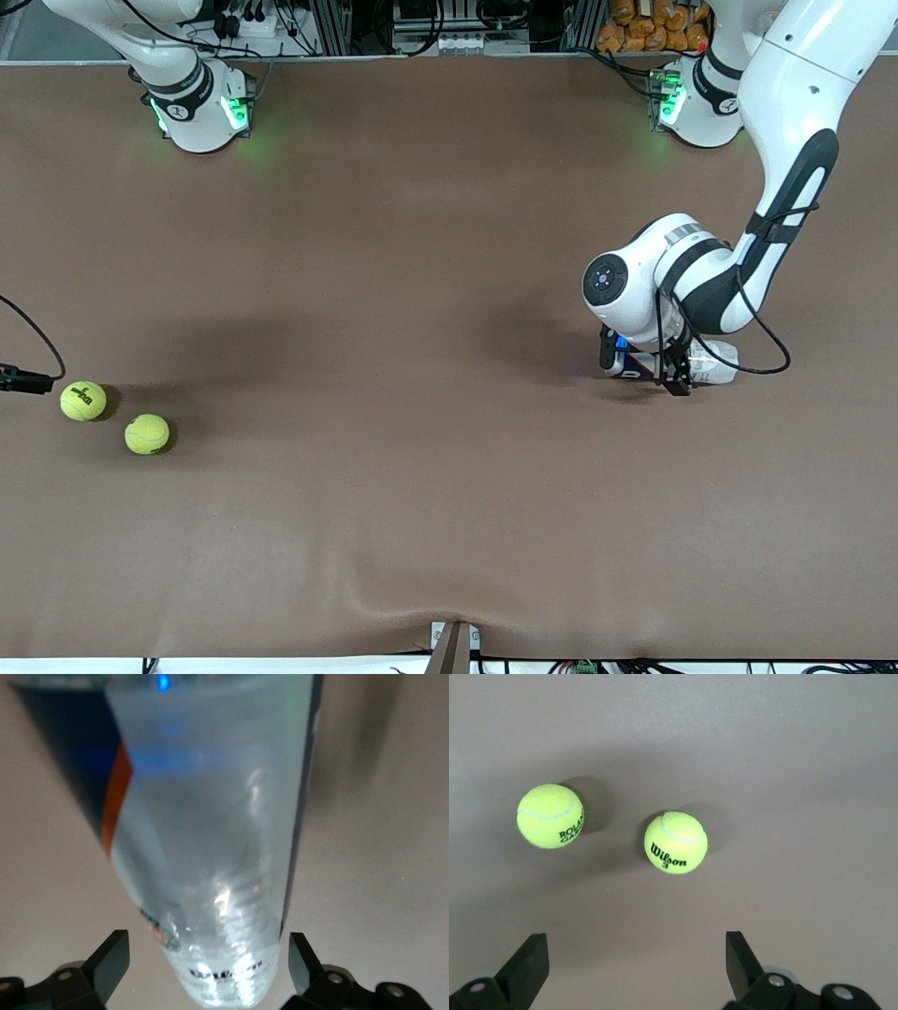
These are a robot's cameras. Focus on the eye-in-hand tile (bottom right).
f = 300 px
- What's the distance from the claw tips to the Wilson ball at pixel <676, 842>? Measure in cm. Digits only.
= 15.0
